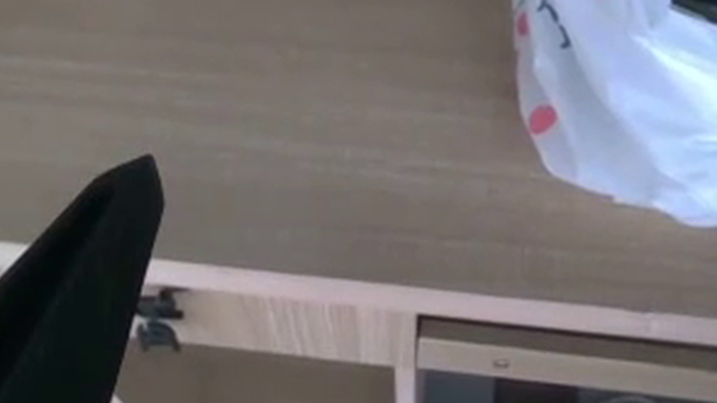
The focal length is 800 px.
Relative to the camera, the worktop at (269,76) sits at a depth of 50.1 cm.
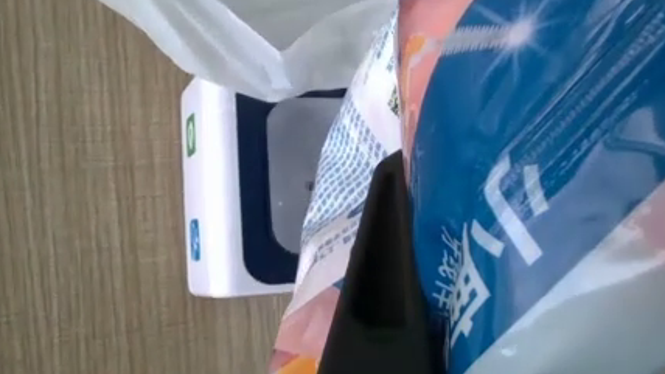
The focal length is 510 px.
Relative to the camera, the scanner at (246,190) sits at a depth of 19.6 cm.
